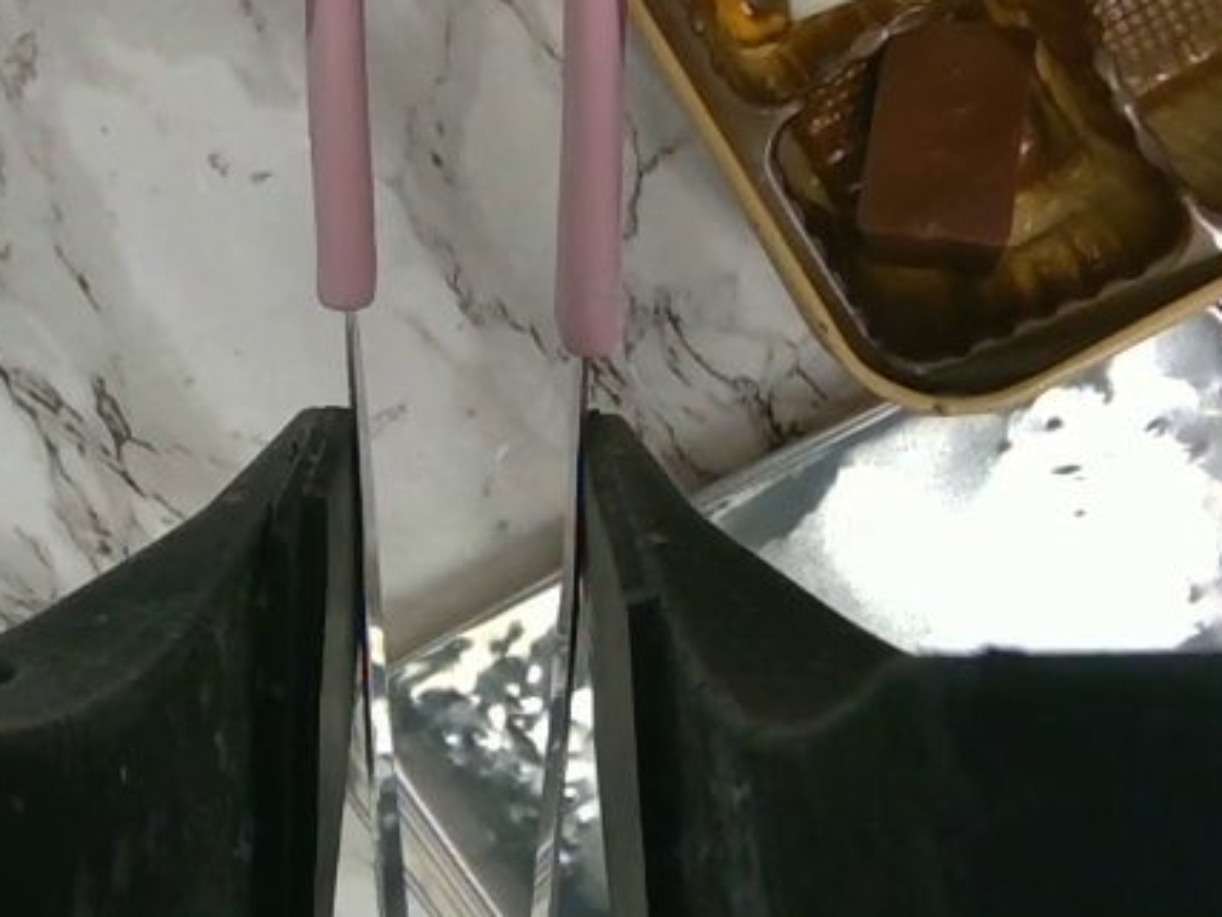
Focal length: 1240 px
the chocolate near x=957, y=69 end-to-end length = 3.5 centimetres
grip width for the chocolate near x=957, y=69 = 2.0 centimetres
